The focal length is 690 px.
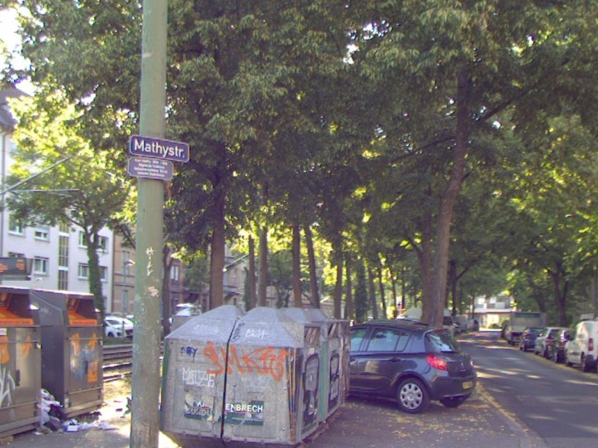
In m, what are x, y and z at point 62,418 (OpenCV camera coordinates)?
(-3.14, 2.46, 8.71)

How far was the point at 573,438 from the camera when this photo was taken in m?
9.13

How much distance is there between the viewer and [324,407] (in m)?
8.95

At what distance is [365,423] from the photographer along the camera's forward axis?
9.67 m

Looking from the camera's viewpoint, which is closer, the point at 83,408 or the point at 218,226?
the point at 83,408

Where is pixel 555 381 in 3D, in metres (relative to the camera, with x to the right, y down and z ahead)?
(6.47, 3.84, 17.31)

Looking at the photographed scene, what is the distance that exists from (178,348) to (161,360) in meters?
0.23

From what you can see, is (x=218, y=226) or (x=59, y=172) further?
(x=59, y=172)

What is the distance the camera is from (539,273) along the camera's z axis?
205 feet

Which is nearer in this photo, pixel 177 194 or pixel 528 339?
pixel 177 194

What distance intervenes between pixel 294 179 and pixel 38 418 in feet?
43.6

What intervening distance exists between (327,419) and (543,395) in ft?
21.8

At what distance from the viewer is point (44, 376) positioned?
30.6 feet

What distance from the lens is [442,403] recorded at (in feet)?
40.6

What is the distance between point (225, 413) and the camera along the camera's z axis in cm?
690

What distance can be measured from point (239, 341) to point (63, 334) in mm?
3672

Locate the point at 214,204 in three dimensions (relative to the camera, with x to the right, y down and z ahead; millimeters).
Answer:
(-1951, -417, 15717)

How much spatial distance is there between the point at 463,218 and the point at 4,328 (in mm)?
24478

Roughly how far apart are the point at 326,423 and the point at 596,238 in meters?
29.3

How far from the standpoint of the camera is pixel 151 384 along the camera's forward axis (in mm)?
7035

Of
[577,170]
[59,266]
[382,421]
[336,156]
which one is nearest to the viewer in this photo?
[382,421]

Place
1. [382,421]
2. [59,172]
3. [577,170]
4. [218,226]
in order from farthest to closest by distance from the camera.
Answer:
[59,172], [577,170], [218,226], [382,421]

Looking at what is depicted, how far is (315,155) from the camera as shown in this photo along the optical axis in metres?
13.0
